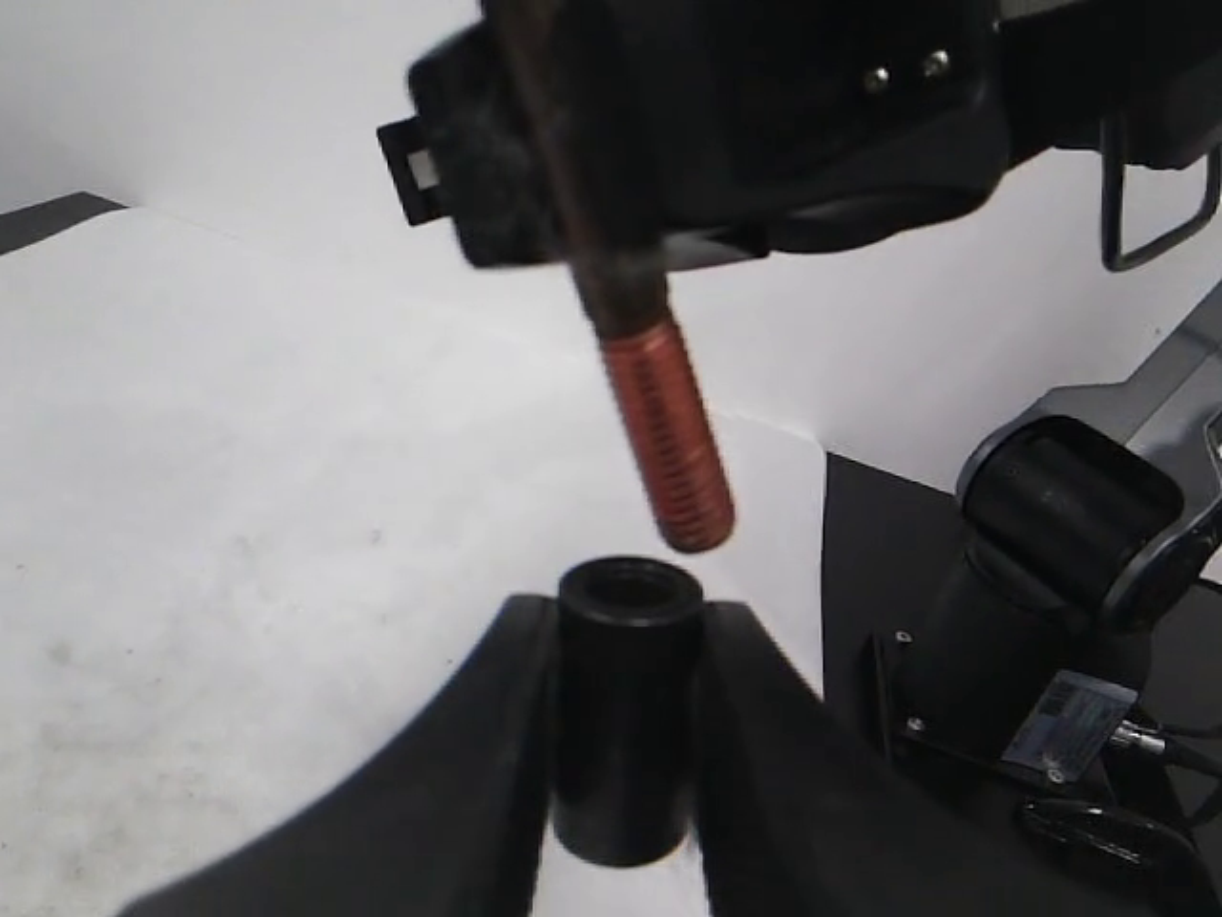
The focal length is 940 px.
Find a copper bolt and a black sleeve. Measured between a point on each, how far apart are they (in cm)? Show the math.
Copper bolt: at (669, 430), depth ≈ 10.0 cm
Black sleeve: at (627, 698), depth ≈ 10.5 cm
Difference across the image ≈ 3.0 cm
Depth difference = 10.5 - 10.0 = 0.5 cm
Straight-line distance = sqrt(difference across the image^2 + depth difference^2) = sqrt(3.0^2 + 0.5^2) = 3.0 cm
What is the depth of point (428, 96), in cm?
8.6
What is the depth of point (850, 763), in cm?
8.1
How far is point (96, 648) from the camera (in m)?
0.389
